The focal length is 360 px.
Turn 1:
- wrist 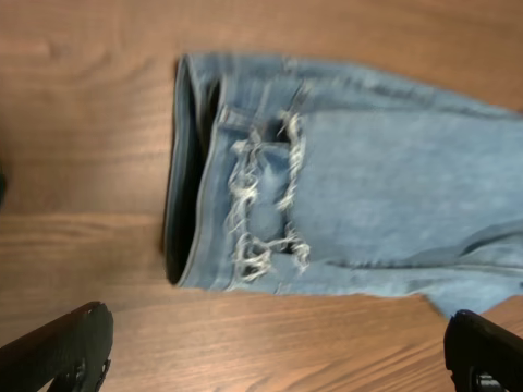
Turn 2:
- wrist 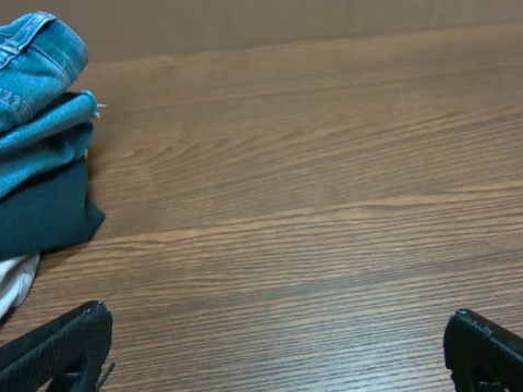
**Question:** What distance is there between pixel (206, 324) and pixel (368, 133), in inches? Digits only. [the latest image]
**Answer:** 10.5

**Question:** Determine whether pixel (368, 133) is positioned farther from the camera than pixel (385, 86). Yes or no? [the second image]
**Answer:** No

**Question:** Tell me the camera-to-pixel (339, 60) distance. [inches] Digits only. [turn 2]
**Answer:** 20.6

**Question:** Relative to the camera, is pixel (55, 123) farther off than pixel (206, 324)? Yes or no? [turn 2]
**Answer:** Yes

